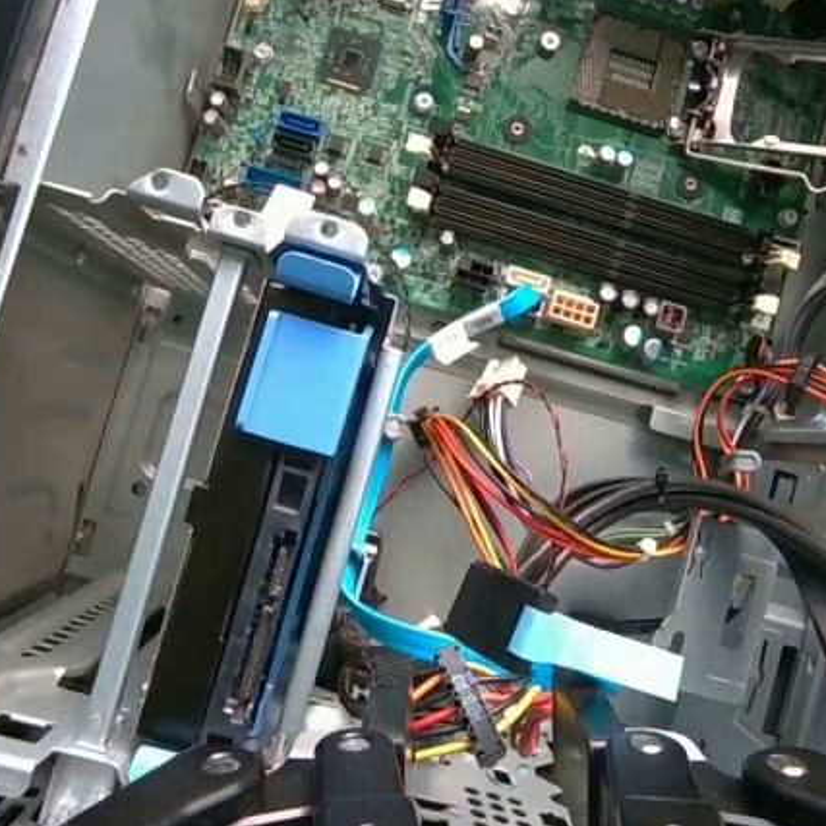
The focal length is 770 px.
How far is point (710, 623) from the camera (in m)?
0.267
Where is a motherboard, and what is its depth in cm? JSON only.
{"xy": [480, 88], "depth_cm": 30.9}
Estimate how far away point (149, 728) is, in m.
0.158
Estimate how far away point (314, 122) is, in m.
0.297
